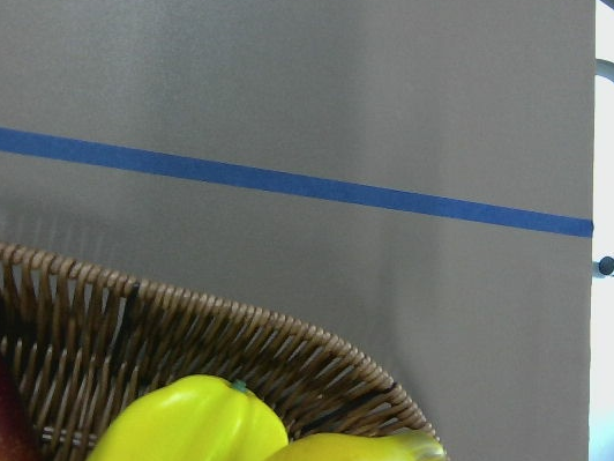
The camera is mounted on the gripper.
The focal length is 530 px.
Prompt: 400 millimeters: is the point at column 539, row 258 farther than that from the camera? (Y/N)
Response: N

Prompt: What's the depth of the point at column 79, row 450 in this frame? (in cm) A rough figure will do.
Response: about 20 centimeters

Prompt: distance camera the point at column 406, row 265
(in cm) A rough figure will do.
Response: about 27 centimeters

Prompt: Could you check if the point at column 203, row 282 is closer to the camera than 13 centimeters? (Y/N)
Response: N

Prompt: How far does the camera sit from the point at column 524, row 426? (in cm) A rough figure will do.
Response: about 28 centimeters

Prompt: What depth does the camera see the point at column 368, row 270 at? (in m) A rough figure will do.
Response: about 0.26 meters

